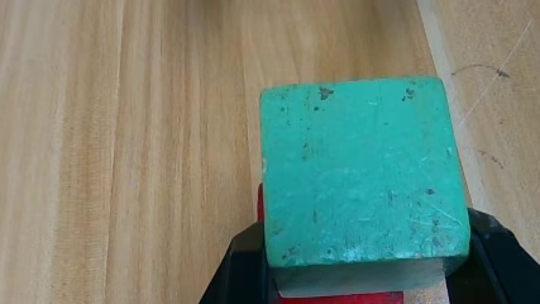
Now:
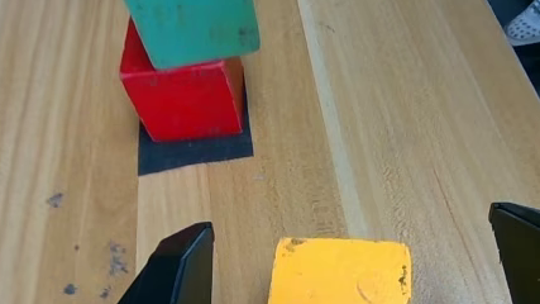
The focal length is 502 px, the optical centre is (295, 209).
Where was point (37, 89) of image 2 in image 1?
[122, 234]
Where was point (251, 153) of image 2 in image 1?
out of view
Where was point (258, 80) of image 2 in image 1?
hidden
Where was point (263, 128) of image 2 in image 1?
out of view
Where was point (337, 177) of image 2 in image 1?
out of view
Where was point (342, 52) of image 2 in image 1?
[515, 202]
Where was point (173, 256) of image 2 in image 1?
on the gripper
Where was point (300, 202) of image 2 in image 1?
out of view
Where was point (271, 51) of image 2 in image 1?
hidden
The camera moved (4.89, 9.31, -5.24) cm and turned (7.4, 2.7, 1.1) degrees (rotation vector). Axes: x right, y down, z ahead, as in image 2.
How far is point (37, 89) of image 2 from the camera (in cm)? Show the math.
In image 1: (122, 234)
Lens distortion: small
Without the rotation = (122, 234) rotated by (-7.4, -2.7, -1.1) degrees = (93, 305)
Parallax in y = 305 − 89 = 216 px
Pixels from centre = 305 − 209 = 96 px
Depth = (focal length × move down − pixels from centre × move ahead) ÷ parallax = (502 × 9.31 − 96 × (-5.24)) ÷ 216 = (4673.62 − (-503.04)) ÷ 216 = 5176.66 ÷ 216 = 24.0 cm
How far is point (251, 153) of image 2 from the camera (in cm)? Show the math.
In image 1: out of view, so can't triangulate
Estimated depth ≈ 20.8 cm
